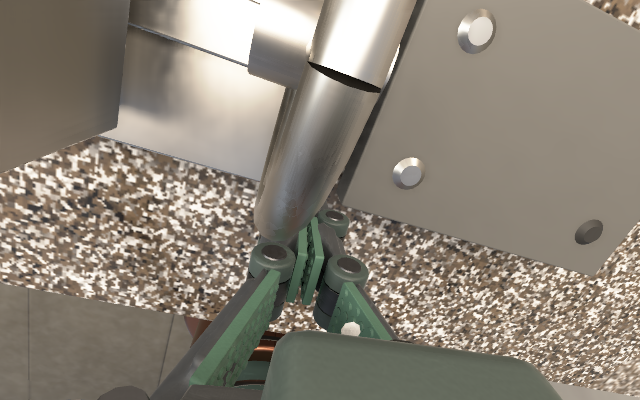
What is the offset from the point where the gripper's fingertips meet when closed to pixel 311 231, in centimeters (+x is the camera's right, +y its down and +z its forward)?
(0.6, 0.5, -3.7)

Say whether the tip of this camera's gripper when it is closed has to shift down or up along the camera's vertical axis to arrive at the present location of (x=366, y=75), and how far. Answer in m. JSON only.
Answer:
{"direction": "up", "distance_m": 0.026}

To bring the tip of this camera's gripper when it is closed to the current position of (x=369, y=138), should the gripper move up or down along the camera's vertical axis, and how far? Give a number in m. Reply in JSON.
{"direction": "up", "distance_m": 0.053}

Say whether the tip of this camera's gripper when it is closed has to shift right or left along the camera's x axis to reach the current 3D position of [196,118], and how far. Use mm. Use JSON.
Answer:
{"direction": "left", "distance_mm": 71}

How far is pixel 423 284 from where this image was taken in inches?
13.56

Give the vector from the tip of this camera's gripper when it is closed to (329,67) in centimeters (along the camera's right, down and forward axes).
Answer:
(1.1, -2.6, -13.1)

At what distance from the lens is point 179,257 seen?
0.987 ft

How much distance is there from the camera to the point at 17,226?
27.3cm

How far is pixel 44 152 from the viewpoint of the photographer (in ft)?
0.39

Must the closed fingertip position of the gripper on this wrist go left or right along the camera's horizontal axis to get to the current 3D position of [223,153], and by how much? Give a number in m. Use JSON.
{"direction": "left", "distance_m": 0.057}

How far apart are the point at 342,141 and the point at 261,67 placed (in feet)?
0.16

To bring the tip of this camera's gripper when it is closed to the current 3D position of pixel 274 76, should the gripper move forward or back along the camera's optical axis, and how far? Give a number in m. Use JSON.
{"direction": "back", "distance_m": 0.087}

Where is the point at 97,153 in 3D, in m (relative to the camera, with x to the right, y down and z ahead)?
(-0.182, -0.038, 0.254)

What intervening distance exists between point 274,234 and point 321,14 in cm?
4.4

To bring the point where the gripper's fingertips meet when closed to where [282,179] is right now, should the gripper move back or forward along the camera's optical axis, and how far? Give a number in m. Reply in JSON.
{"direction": "back", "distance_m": 0.119}

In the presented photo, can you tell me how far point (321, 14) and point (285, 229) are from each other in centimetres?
3.9

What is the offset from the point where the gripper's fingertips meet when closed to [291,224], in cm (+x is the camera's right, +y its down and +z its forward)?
(0.4, -0.4, -10.9)

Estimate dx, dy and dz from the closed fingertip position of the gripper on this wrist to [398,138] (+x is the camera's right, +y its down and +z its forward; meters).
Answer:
(0.066, -0.053, 0.050)

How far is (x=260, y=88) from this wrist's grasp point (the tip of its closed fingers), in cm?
9.0

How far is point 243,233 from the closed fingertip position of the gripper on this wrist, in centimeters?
14.2
